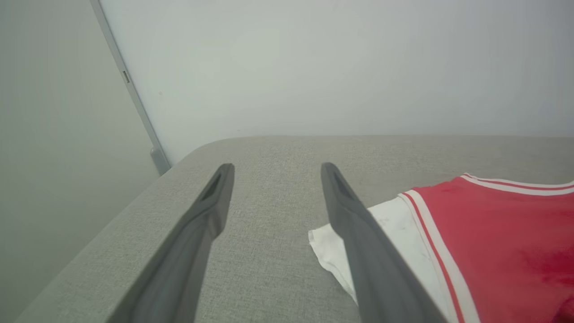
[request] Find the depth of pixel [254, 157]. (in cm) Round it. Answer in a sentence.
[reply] Measured from the camera, pixel [254, 157] is 41 cm away.
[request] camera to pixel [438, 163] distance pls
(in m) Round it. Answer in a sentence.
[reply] From the lens, pixel [438, 163] is about 0.31 m away.
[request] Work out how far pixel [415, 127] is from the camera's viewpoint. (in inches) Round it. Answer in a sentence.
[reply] Pixel [415, 127] is at a depth of 23 in.
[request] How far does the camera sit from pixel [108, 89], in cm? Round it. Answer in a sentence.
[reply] Pixel [108, 89] is at a depth of 65 cm.
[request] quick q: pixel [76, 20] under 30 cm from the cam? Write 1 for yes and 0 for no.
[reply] 0
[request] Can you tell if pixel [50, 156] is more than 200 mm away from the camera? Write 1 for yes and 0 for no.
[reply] 1
